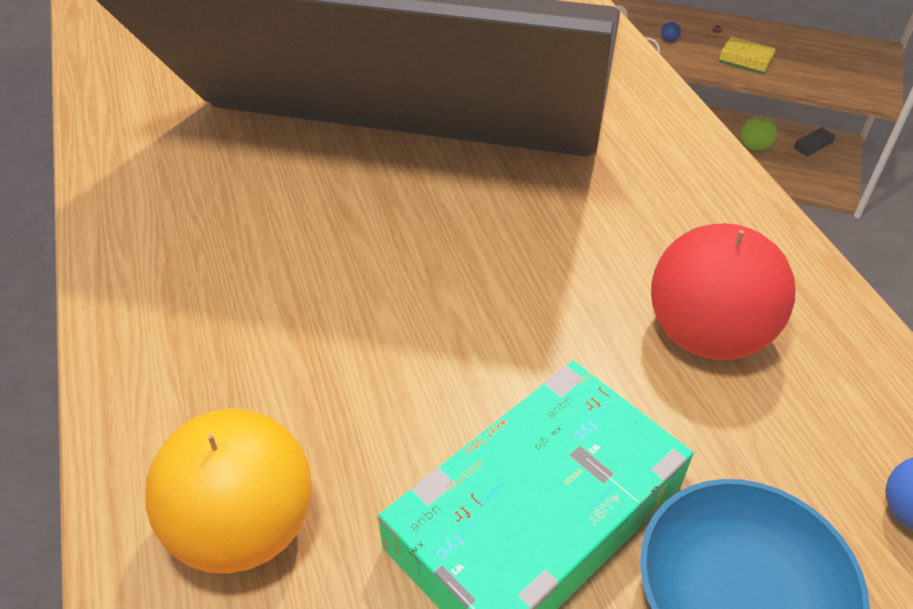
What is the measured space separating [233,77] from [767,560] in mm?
474

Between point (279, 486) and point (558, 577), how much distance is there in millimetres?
134

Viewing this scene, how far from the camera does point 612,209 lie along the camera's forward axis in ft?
2.002

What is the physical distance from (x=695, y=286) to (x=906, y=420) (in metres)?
0.148

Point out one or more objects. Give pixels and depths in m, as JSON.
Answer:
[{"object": "laptop", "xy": [396, 63], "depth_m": 0.541}]

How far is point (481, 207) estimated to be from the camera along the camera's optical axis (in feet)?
2.005

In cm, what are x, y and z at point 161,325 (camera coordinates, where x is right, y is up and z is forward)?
(-18.5, -1.3, 53.5)

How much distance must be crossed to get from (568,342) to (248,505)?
8.95 inches

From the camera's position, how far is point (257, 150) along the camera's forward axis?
65.6cm

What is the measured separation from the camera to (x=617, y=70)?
28.80 inches

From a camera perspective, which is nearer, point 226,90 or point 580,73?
point 580,73

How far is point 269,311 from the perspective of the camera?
543 millimetres

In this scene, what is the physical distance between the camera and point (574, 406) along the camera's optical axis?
1.477ft

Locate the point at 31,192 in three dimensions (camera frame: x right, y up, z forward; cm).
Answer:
(-95.3, 25.2, 191.0)

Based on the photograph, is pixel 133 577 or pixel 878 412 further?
pixel 878 412

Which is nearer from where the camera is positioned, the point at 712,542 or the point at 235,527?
the point at 235,527

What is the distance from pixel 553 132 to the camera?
0.617 metres

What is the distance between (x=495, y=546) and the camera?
39.6 centimetres
